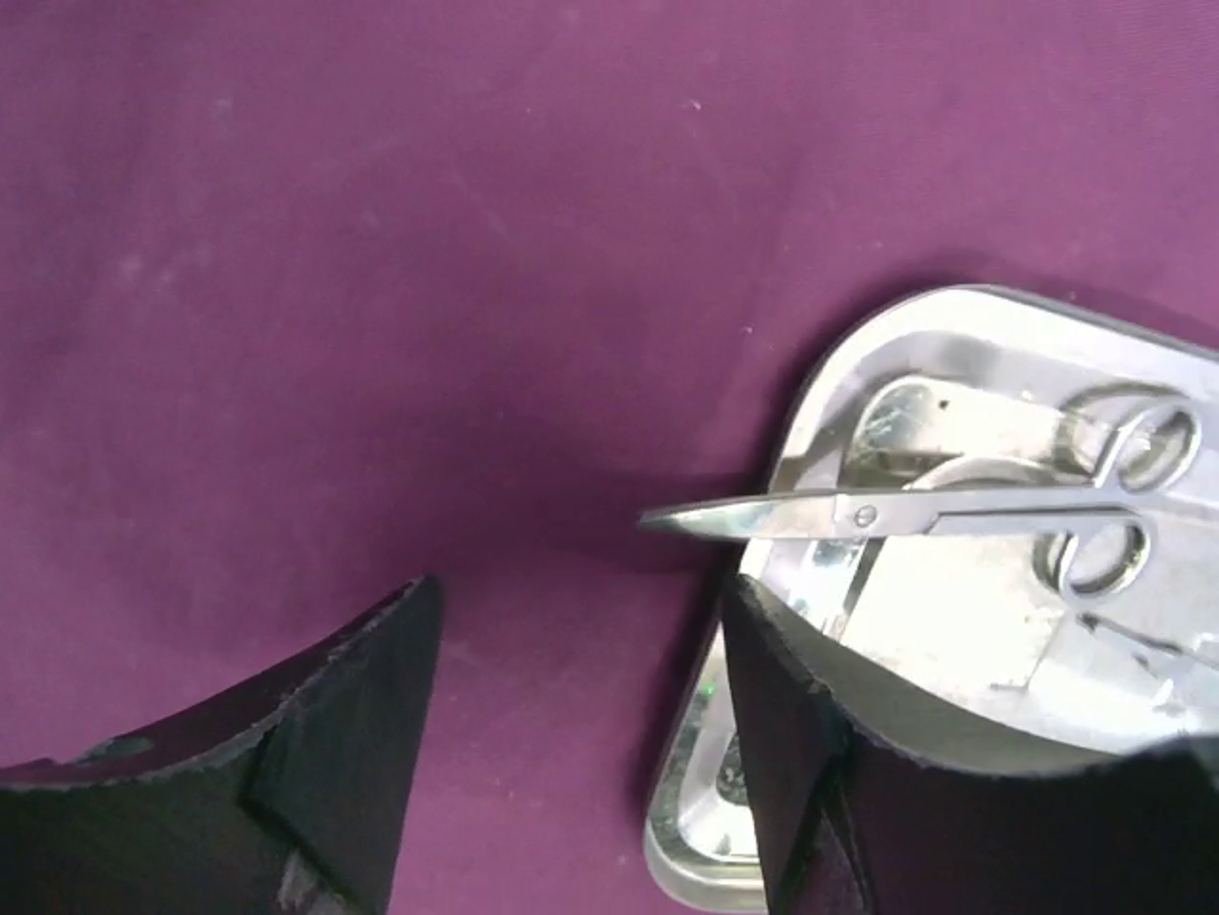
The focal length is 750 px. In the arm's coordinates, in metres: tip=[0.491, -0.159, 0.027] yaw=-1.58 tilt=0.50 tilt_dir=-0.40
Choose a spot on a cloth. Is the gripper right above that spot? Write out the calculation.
Cloth: pixel (387, 294)
Going straight down, the gripper lands at: (575, 569)
Gap right in the image ≈ -0.033 m
Gap up in the image ≈ 0.057 m
Image right, in the arm's axes = (cos(yaw), sin(yaw)) = (cos(-1.58), sin(-1.58)) = (-0.009, -1.000)
Image up, in the arm's axes = (-sin(yaw), cos(yaw)) = (1.000, -0.009)
Move = gap right · image right + gap up · image up = -0.033 · (-0.009, -1.000) + 0.057 · (1.000, -0.009) = (0.057, 0.032) m
New position = tip + move = (0.491, -0.159) + (0.057, 0.032) = (0.548, -0.127) m
Distance to move = √(0.057² + 0.032²) = 0.065 m
Lined up (within 0.02 m)? 0.065 ≥ 0.02, so no
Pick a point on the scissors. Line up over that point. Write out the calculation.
Scissors: pixel (1124, 494)
Going straight down, the gripper lands at: (575, 569)
Gap right in the image ≈ 0.132 m
Gap up in the image ≈ 0.007 m
Image right, in the arm's axes = (cos(yaw), sin(yaw)) = (cos(-1.58), sin(-1.58)) = (-0.009, -1.000)
Image up, in the arm's axes = (-sin(yaw), cos(yaw)) = (1.000, -0.009)
Move = gap right · image right + gap up · image up = 0.132 · (-0.009, -1.000) + 0.007 · (1.000, -0.009) = (0.006, -0.132) m
New position = tip + move = (0.491, -0.159) + (0.006, -0.132) = (0.497, -0.291) m
Distance to move = √(0.006² + (-0.132)²) = 0.132 m
Already lined up (within 0.02 m)? 0.132 ≥ 0.02, so no
